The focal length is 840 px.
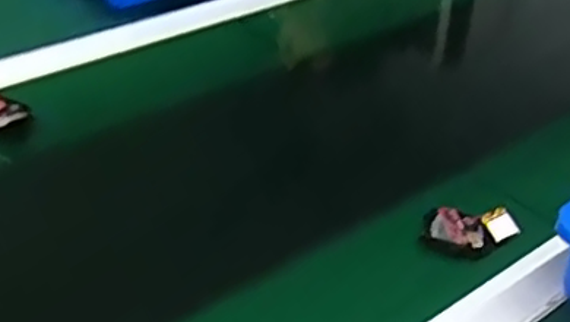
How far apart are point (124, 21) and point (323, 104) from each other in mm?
759

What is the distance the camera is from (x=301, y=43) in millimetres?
1434

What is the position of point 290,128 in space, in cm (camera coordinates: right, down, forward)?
(1.0, -6.0, 151.4)

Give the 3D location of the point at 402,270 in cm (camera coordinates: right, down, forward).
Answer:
(8.3, 7.6, 58.6)

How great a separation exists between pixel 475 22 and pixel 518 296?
6.783 feet

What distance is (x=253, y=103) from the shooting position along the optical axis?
145.2 cm

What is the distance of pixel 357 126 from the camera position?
1.63 meters

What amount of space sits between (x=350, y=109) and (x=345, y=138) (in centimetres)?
5.8

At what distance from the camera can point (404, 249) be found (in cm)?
58.9

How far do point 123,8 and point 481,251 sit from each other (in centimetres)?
45.1

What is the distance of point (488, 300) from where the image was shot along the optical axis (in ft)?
1.95

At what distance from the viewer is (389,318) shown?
590mm

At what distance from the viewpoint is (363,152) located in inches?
64.21

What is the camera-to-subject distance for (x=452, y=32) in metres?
2.62

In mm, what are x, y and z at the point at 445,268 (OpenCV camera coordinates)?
(108, 72, 562)

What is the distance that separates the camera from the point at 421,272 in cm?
57.4
